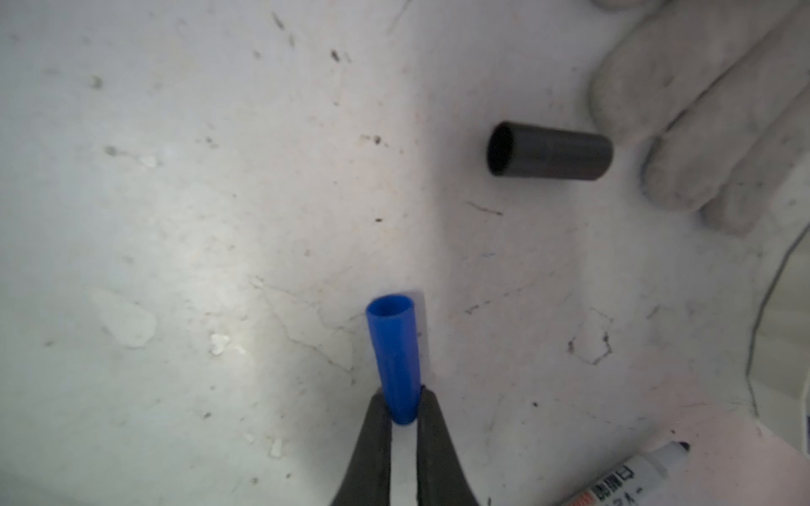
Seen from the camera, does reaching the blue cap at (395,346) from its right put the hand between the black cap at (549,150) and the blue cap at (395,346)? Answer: yes
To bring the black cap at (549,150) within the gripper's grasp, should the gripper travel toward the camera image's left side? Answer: no
